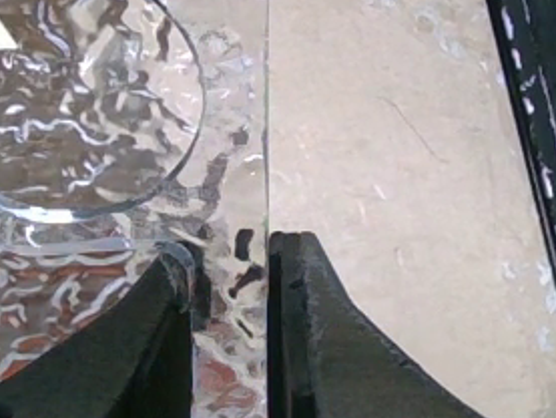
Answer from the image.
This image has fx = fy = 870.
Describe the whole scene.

Two dark gripper fingers reach in from the bottom, on either side of the edge of a clear, shiny plastic item with rounded outlines. The plastic fills the left side, with brown and reddish tones showing in it. To the right is a pale beige surface, with a dark strip along the far right edge.

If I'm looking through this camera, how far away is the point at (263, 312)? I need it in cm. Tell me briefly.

12.8 centimetres.

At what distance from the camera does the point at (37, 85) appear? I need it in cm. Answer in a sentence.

It's roughly 11.2 centimetres from the lens.

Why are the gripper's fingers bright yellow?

They aren't yellow; they're black.

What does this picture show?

A close-up of a gripper's two dark fingers at the edge of a clear, glossy plastic item on a light beige surface.

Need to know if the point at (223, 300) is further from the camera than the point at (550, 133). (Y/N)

N

